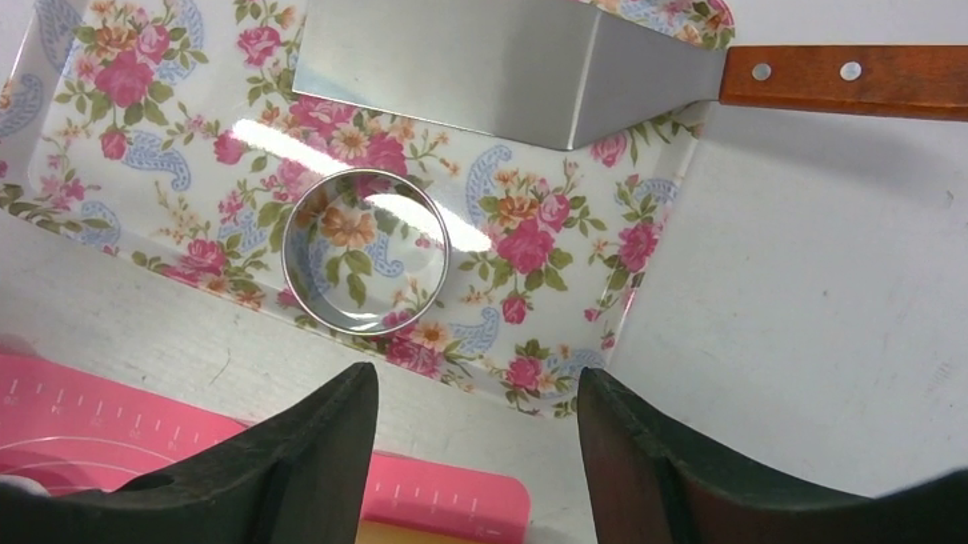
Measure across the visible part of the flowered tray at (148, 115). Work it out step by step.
Real size ≈ 29.5 cm
Edges: (24, 43), (643, 269)
Size in the image = sqrt((643 - 24)^2 + (269 - 43)^2) = 659 px
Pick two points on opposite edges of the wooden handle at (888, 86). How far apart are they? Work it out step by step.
Real size ≈ 2.5 cm
Edges: (888, 46), (888, 116)
Size in the image = 116 - 46 = 70 px
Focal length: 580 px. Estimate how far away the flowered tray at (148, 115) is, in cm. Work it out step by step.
Distance = focal length * real size / size in the image = 580 * 29.5 / 659 = 26.0 cm
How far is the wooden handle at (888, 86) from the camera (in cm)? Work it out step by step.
Distance = focal length * real size / size in the image = 580 * 2.5 / 70 = 20.7 cm
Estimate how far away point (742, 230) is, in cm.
28.5
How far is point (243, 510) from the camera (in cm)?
6.7
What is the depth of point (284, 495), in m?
0.080
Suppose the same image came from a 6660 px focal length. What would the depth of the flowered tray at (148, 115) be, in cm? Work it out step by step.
Distance = focal length * real size / size in the image = 6660 * 29.5 / 659 = 298.1 cm
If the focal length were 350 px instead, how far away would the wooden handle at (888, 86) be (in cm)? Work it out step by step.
Distance = focal length * real size / size in the image = 350 * 2.5 / 70 = 12.5 cm
